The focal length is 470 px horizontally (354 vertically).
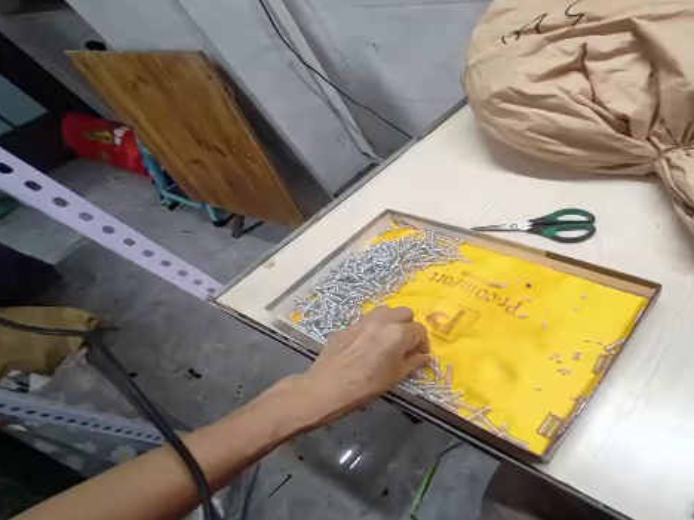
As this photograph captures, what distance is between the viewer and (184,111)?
123.2cm

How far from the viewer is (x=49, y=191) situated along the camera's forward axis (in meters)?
0.452

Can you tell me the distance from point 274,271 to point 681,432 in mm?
471

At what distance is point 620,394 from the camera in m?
0.332

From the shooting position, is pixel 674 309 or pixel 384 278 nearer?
pixel 674 309

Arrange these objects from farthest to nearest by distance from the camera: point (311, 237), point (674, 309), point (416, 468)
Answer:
point (416, 468) → point (311, 237) → point (674, 309)

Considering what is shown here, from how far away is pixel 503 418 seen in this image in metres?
0.355

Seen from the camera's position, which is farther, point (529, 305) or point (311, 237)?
point (311, 237)

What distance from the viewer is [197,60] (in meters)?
1.021

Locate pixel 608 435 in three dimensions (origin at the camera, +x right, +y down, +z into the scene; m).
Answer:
(0.191, 0.172, 0.316)

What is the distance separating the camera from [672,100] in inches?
15.21

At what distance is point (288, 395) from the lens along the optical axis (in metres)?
0.322

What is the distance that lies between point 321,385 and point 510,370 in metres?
0.162

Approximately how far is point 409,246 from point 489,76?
26.9 cm

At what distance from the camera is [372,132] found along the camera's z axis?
148.3 centimetres

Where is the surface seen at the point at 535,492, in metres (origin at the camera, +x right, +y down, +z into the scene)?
(0.168, 0.274, 0.398)

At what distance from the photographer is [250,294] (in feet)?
1.940

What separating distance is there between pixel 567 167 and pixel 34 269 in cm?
217.1

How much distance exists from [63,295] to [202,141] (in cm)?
134.2

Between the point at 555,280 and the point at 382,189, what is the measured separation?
1.030 feet

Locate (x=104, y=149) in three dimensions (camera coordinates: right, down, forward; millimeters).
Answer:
(-1191, -757, 2683)

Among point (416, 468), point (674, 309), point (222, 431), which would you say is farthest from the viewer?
point (416, 468)
